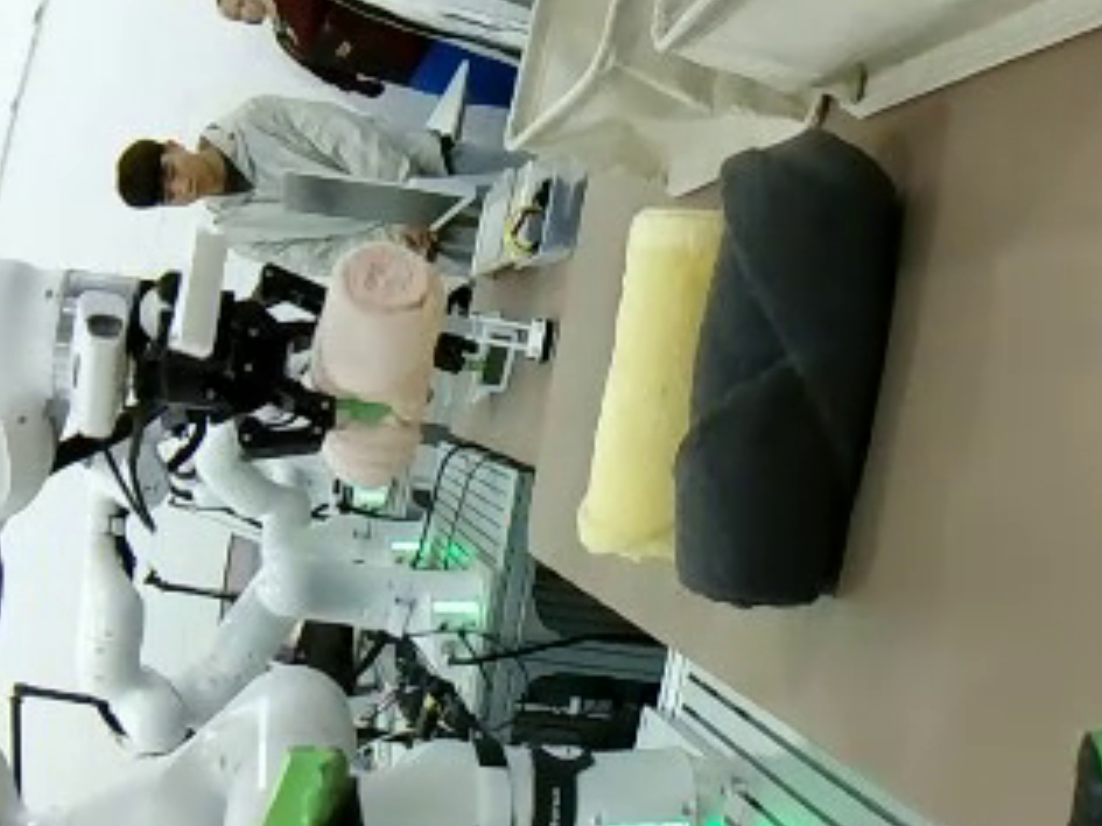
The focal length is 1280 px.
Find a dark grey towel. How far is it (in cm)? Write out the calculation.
Location: (792, 334)
Edges: (750, 603), (823, 136)
Size in the image = √((823 − 750)² + (603 − 136)²) = 473 px
Physical size ≈ 21.5 cm
Depth = focal length × physical size ÷ size in the image = 1280 × 21.5 ÷ 473 = 58.2 cm
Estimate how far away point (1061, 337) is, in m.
0.464
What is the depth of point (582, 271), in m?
1.164
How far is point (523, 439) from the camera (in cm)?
219.5
